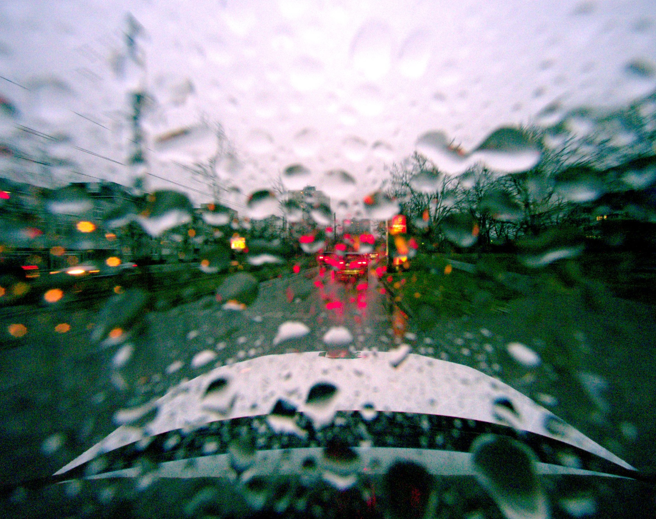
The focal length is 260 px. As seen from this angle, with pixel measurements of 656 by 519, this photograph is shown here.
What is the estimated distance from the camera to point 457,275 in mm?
13443

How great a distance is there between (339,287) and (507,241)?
55580 mm

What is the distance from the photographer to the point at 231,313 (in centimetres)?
707

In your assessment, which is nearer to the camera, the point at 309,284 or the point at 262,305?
the point at 262,305

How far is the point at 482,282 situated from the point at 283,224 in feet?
54.0

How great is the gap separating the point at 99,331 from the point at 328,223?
3781 centimetres

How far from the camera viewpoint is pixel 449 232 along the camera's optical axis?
34.9 meters

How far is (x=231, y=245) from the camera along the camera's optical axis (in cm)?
6150

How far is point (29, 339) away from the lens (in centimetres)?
509

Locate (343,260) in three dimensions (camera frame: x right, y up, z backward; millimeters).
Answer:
(806, -43, -13270)

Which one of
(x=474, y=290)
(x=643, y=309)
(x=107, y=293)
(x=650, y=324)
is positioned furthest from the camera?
(x=107, y=293)

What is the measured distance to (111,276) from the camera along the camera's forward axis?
1915 cm

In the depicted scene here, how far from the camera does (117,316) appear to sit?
696cm

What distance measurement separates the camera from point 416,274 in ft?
47.3

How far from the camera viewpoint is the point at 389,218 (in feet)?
59.0

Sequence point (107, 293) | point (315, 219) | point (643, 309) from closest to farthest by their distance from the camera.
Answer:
1. point (643, 309)
2. point (107, 293)
3. point (315, 219)

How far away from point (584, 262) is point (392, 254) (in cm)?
1626

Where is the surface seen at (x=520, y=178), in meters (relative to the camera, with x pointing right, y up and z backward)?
(2.62, 1.08, -3.40)

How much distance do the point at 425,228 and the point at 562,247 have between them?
1372 inches

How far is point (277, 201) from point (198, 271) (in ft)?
30.7

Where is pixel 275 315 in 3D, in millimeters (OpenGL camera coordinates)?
(-1384, -1451, -6937)

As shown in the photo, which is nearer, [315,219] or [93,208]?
[315,219]

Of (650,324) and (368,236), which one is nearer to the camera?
(650,324)
